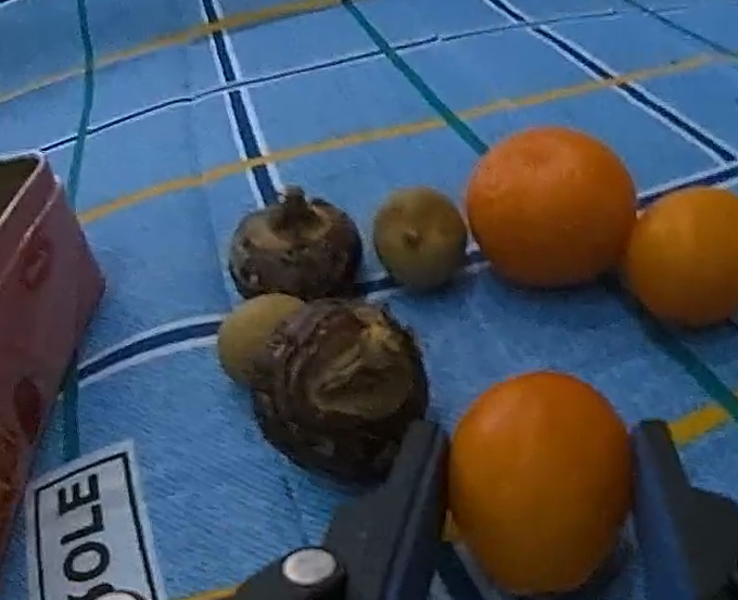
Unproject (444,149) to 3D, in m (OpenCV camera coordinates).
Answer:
(0.026, -0.055, 0.235)

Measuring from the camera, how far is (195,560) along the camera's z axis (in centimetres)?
13.3

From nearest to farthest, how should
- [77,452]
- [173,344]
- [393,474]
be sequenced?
[393,474]
[77,452]
[173,344]

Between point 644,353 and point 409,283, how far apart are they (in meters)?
0.065

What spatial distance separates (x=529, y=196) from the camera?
0.163m

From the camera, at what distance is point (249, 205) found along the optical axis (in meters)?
0.225

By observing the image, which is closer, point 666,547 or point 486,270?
point 666,547

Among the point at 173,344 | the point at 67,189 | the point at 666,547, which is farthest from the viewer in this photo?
the point at 67,189

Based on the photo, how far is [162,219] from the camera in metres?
0.228

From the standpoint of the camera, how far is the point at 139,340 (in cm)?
18.5

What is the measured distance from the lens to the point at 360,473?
0.134m

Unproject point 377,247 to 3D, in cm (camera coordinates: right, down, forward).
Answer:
(0.2, -1.4, 18.2)

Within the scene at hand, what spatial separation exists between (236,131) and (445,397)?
16.0 centimetres

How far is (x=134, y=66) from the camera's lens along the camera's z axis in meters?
0.337

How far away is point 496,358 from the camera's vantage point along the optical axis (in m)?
0.163

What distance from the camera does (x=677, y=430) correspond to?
0.137 metres

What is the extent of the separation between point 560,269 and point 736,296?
4.6 centimetres

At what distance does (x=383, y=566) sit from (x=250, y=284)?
0.106 metres

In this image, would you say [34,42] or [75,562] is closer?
[75,562]

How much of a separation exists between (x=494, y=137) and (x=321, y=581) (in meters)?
0.192

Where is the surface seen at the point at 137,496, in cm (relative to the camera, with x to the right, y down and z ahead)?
(-5.7, 4.6, 14.7)
